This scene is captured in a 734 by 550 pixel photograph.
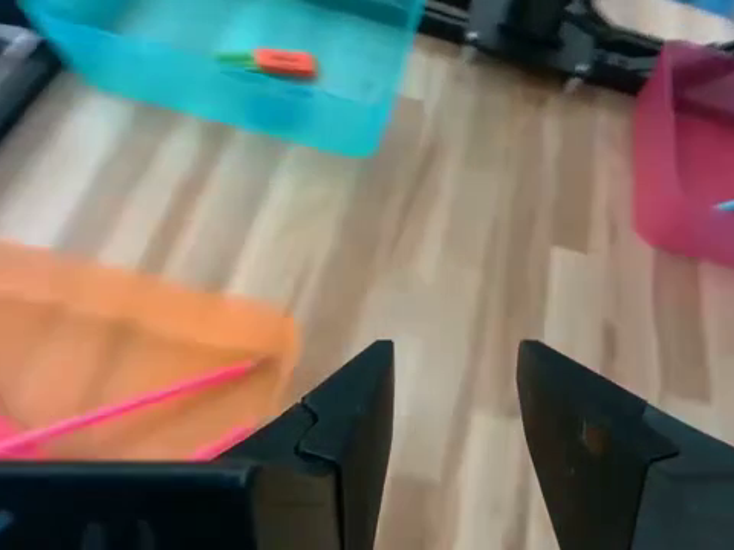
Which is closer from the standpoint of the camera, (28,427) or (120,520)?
(120,520)

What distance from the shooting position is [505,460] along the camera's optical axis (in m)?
0.312

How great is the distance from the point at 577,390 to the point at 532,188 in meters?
0.372

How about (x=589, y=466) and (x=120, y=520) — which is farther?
(x=589, y=466)

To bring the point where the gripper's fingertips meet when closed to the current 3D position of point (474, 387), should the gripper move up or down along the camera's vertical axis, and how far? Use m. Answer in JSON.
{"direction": "down", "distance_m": 0.057}

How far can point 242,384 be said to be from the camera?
1.063 feet

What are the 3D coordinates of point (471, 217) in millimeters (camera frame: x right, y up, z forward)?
(86, 47, 399)

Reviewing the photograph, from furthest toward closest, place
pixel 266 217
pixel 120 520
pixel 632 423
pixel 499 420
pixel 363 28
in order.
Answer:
1. pixel 363 28
2. pixel 266 217
3. pixel 499 420
4. pixel 632 423
5. pixel 120 520

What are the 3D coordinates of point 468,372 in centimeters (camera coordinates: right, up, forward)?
(7.1, -6.7, 33.9)

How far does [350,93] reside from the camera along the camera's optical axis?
1.482 feet

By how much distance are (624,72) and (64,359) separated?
0.531 metres

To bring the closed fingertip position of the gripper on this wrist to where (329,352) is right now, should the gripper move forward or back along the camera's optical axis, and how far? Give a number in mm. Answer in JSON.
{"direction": "forward", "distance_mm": 231}

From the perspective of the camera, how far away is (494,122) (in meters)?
0.451

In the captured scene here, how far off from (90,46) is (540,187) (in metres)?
0.363

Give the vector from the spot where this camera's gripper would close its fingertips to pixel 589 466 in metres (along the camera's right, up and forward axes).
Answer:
(0.011, -0.008, -0.038)

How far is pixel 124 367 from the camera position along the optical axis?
324 mm

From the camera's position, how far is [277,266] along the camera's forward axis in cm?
36.6

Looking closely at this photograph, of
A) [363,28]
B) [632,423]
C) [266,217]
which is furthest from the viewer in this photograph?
[363,28]

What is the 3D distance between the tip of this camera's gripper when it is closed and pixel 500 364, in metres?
0.250

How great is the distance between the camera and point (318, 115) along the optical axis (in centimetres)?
38.5

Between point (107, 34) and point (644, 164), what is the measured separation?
0.430 m

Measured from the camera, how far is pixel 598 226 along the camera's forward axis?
0.406 metres

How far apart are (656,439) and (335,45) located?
48.5 centimetres

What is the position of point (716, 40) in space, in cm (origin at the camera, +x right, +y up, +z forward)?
(41.7, 28.2, 54.9)

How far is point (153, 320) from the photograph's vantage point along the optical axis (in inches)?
13.11

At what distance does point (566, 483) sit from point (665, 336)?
0.348m

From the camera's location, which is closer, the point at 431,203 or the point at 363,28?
the point at 431,203
